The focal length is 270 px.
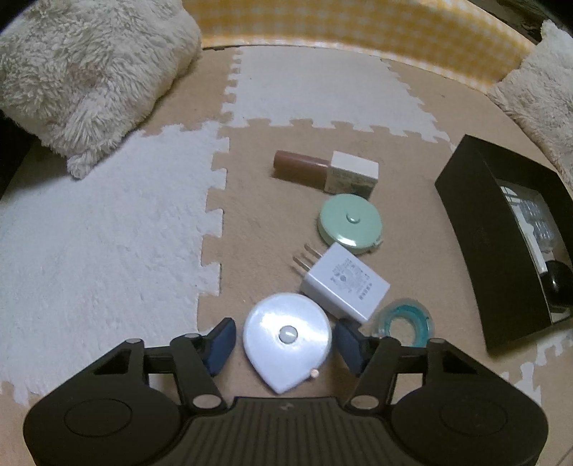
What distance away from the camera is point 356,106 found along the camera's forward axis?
295 millimetres

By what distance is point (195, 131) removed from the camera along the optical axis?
249 millimetres

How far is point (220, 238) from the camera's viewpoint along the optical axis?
0.633 ft

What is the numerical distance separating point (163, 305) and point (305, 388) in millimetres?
107

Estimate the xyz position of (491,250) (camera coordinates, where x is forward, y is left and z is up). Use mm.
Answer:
(165, -162, 8)

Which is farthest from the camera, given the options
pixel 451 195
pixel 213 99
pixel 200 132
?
pixel 213 99

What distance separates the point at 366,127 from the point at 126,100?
270 millimetres

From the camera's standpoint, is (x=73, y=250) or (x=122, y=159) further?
(x=122, y=159)

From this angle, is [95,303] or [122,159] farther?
[122,159]

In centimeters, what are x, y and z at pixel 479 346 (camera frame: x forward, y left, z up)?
(16.6, -15.6, -6.9)

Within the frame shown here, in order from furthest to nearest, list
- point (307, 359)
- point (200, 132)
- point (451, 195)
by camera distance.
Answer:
point (200, 132)
point (451, 195)
point (307, 359)

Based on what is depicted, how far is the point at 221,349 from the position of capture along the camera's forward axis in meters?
0.121

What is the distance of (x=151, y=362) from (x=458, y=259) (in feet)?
0.775

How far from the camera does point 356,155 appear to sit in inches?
9.75

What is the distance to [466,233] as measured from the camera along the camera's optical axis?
19.7 cm

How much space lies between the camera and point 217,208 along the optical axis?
20.6 cm

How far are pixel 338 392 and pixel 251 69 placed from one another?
0.421m

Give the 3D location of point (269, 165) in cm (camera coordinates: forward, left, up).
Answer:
(23.0, 1.5, 8.6)

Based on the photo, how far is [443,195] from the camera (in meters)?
0.227

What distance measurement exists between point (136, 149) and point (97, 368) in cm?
24.6

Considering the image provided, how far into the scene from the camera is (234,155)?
23.4 cm

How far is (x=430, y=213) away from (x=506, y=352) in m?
0.148

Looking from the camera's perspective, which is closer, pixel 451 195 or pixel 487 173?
pixel 487 173
